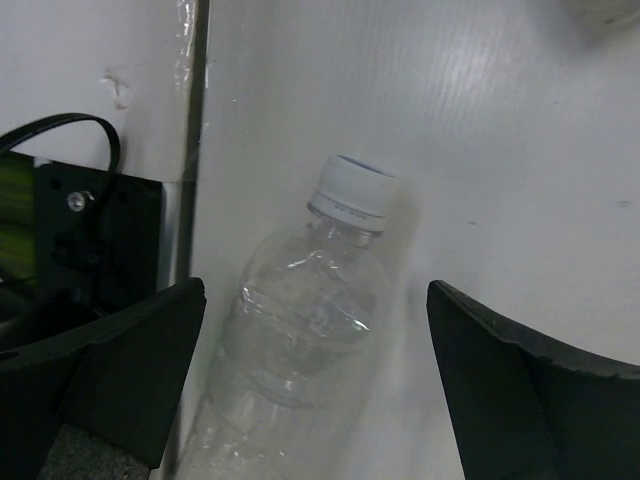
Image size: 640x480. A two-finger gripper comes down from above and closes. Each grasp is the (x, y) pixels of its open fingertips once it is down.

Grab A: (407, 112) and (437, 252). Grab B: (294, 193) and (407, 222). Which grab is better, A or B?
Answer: B

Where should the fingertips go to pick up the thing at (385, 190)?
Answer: [[303, 152], [394, 250]]

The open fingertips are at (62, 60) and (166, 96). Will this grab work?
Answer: No

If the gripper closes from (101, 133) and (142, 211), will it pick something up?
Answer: No

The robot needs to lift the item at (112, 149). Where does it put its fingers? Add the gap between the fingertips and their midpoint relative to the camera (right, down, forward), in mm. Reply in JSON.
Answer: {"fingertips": [[83, 139], [131, 101]], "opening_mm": 34, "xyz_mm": [-109, -57, 191]}

